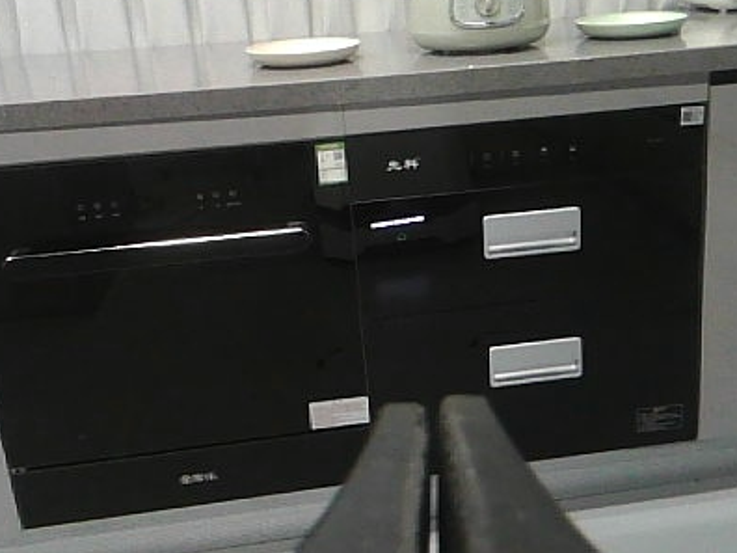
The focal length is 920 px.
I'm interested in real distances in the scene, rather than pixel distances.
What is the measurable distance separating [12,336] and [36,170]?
0.265 metres

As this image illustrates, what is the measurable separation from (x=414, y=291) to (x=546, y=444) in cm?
39.2

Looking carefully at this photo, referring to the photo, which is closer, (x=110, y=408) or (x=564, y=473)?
(x=110, y=408)

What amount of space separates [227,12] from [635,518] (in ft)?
4.183

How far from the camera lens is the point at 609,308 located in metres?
1.544

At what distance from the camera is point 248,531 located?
5.439 feet

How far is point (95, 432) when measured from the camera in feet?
5.035

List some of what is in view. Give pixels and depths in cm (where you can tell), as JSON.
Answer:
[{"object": "cream plate", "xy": [300, 49]}, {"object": "counter", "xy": [412, 64]}, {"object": "pale green plate", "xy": [633, 23], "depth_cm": 152.2}, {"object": "grey-green pot", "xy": [481, 12], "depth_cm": 144.0}]

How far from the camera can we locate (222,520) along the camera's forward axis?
163.2cm

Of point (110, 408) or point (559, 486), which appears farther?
point (559, 486)

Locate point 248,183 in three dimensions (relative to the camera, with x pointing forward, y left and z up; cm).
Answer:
(139.9, 18.1, 14.0)

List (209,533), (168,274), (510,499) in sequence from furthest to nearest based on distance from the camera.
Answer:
(209,533) > (168,274) > (510,499)

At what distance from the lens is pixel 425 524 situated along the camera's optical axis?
7.5 centimetres

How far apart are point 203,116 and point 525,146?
0.494 metres

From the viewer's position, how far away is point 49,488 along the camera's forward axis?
1.558 metres

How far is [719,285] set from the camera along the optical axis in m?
1.545

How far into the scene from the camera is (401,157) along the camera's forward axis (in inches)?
55.15

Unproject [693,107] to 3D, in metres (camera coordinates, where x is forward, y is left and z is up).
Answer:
(1.432, -0.515, 0.269)
